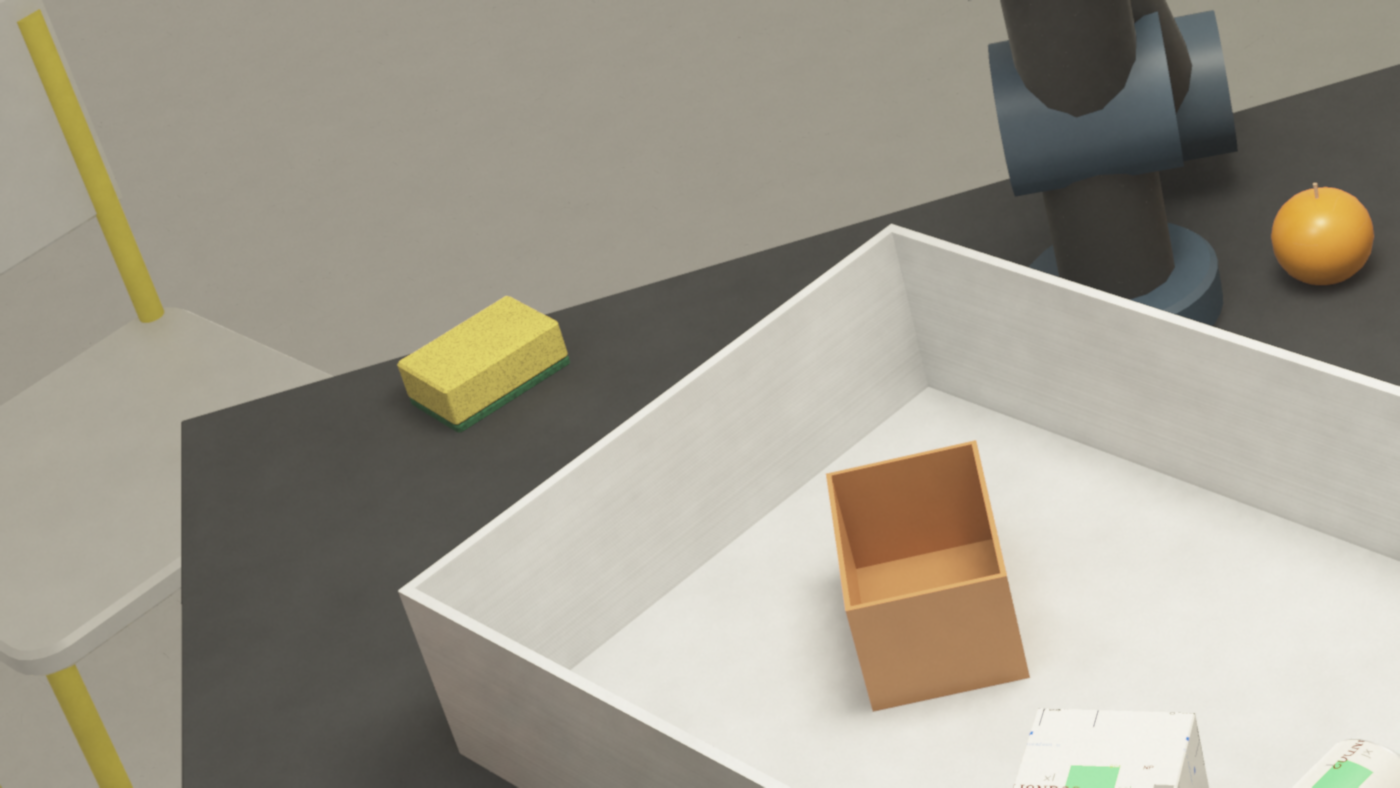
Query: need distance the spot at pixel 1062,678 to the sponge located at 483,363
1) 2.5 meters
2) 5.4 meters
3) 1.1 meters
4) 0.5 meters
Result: 4
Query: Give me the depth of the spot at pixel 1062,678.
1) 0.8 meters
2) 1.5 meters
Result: 2
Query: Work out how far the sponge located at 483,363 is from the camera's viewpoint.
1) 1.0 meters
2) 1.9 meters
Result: 2
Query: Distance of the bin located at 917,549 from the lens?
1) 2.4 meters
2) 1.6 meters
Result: 2
